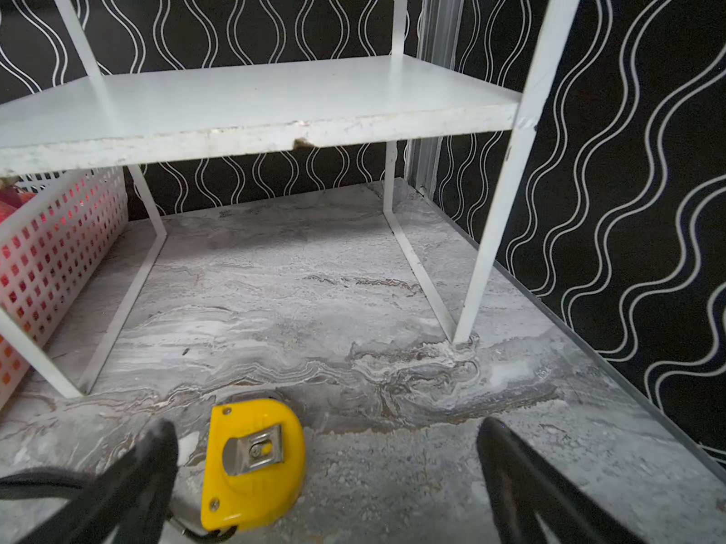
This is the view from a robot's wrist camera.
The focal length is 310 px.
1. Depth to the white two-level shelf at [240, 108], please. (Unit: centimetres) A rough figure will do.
15 cm
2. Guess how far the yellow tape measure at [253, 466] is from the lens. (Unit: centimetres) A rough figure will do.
16 cm
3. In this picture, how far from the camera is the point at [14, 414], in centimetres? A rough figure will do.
18 cm
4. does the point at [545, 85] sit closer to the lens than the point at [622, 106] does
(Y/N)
Y
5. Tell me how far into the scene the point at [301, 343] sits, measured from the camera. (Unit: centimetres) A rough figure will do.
24 cm
